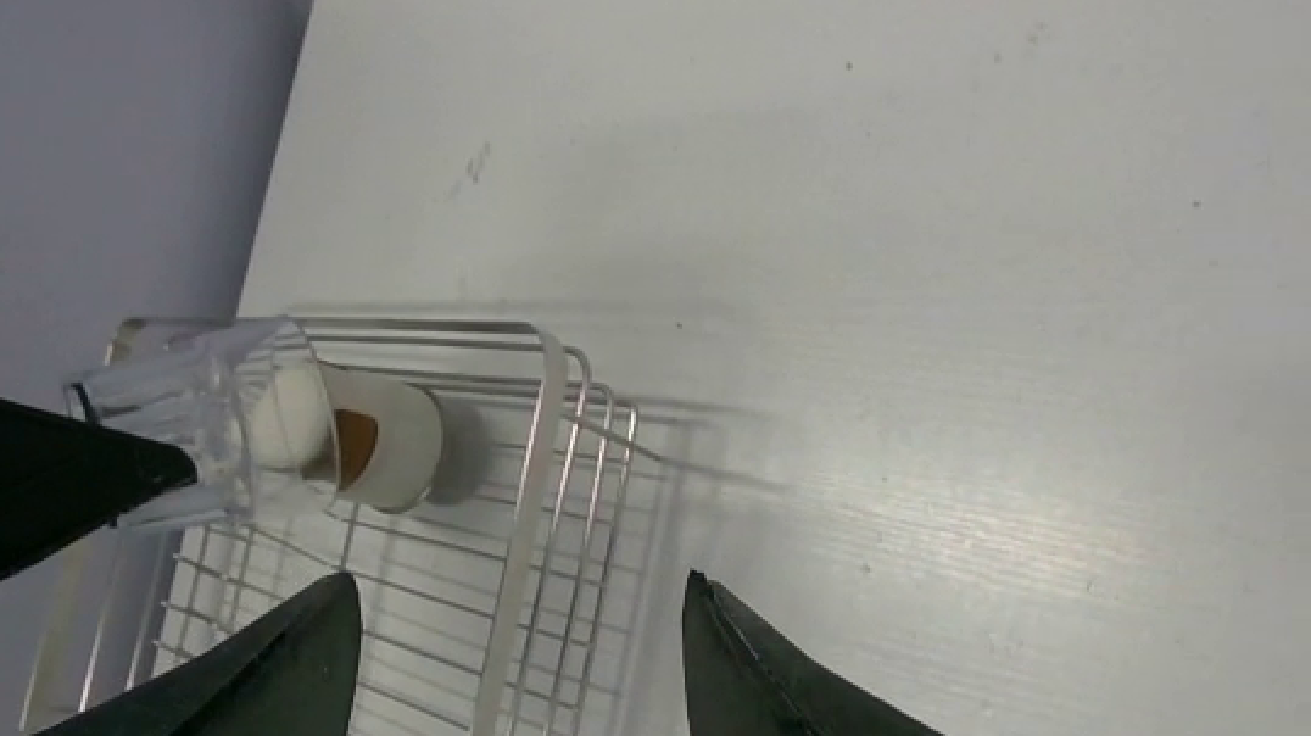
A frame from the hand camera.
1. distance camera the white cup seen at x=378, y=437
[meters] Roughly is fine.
0.50 m
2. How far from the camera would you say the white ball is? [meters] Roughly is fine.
0.49 m
